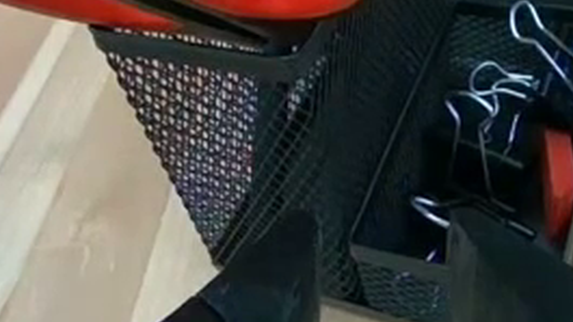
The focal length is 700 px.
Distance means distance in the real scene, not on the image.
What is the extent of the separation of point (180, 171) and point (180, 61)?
0.05 metres

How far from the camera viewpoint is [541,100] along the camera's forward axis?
0.666 ft

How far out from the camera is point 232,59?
0.456ft

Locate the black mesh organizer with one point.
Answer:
[485,52]

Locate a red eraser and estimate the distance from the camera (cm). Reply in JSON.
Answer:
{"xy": [558, 182], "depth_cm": 19.4}

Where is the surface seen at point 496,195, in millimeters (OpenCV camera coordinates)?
(62, 10, 206)

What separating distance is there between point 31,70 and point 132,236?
126mm

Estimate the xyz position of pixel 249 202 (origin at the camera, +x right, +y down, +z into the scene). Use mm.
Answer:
(-9, 10, 182)

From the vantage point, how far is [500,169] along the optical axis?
0.20 metres

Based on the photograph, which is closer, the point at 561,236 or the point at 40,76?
the point at 561,236

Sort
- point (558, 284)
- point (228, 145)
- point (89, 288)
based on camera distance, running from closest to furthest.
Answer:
point (558, 284), point (228, 145), point (89, 288)

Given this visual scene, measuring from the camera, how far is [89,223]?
0.824ft

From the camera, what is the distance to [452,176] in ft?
0.69

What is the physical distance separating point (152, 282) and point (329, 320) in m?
0.06

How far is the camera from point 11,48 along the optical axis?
0.34 m

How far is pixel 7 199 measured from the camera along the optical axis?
270 millimetres

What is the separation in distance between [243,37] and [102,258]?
12.9 centimetres

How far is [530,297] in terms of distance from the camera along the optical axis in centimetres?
7.5
